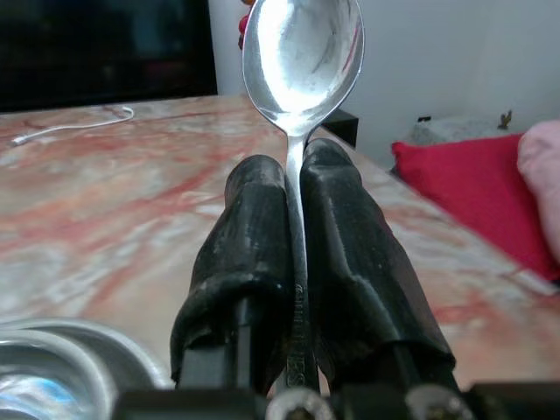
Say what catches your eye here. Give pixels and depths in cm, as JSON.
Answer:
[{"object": "polished metal spoon", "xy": [303, 66], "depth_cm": 11.5}]

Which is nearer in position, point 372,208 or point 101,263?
point 372,208

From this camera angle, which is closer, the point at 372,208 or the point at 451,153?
the point at 372,208

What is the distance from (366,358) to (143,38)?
0.991 metres

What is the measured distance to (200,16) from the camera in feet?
2.916

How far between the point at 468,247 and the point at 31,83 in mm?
1014

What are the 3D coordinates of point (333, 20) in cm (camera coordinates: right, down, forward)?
(1.7, -6.0, 11.4)

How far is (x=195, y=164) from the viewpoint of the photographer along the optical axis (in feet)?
1.627

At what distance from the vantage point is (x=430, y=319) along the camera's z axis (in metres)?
0.073

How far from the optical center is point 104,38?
0.865m

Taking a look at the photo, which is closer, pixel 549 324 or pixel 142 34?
pixel 549 324

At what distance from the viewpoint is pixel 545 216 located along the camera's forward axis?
0.539 m

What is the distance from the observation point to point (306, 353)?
0.079 m

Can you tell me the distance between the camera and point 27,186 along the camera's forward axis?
0.439 metres

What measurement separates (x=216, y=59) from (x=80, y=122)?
41.8 cm

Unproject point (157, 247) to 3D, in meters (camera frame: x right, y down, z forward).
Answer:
(-0.115, 0.039, 0.329)

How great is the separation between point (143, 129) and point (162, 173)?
0.734ft

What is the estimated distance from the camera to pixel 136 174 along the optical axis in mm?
466
